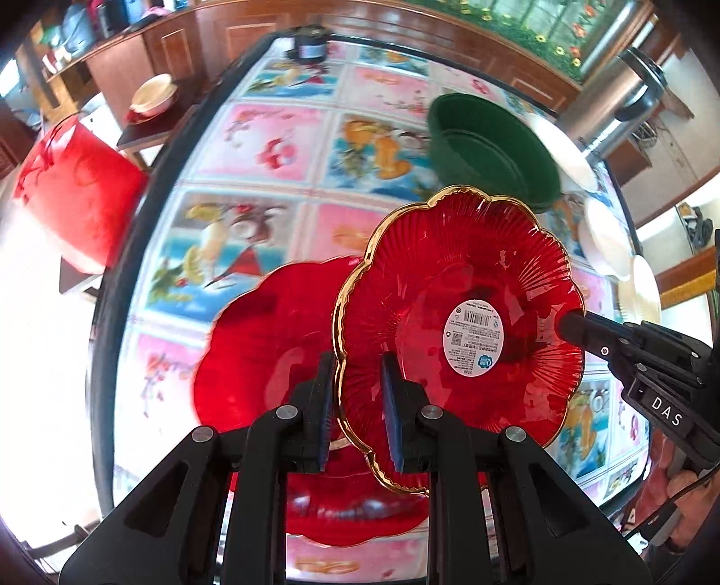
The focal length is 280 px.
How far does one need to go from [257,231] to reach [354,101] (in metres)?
0.225

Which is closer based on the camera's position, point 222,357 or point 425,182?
point 222,357

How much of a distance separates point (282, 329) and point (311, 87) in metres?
0.325

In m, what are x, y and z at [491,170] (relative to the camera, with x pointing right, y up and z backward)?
(0.171, 0.156, -0.297)

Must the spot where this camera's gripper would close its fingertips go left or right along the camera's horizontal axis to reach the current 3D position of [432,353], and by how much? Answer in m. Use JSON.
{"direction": "right", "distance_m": 0.041}

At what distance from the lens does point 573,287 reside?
0.454 ft

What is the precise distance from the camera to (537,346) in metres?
0.152

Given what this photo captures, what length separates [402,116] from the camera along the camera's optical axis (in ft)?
0.994

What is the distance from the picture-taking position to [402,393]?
0.296 ft

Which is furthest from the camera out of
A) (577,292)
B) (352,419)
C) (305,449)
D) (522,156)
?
(522,156)

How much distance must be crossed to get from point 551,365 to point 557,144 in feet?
1.276

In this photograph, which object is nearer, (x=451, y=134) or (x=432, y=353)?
(x=432, y=353)

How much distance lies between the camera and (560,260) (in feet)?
0.456

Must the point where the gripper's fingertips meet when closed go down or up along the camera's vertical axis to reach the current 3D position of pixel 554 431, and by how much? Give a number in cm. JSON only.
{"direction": "down", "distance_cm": 4.6}

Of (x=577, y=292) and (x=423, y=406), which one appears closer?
(x=423, y=406)

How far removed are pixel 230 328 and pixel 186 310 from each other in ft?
0.219

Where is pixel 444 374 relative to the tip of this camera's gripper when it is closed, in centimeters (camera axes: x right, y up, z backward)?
(4.8, -0.9, -1.2)

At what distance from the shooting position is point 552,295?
14.9 cm

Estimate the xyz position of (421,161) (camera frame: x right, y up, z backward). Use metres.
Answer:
(0.073, 0.149, -0.282)

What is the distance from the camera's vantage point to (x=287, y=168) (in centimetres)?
25.2

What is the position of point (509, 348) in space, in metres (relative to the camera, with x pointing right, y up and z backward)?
(0.096, -0.034, -0.154)

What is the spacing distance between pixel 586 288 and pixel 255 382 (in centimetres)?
39.8

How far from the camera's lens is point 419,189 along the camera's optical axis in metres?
0.268

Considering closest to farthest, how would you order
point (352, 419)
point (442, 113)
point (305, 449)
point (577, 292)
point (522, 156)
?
point (305, 449) → point (352, 419) → point (577, 292) → point (442, 113) → point (522, 156)

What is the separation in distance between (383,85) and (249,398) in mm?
421

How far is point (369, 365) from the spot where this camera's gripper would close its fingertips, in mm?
13

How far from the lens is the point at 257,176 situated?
0.806 feet
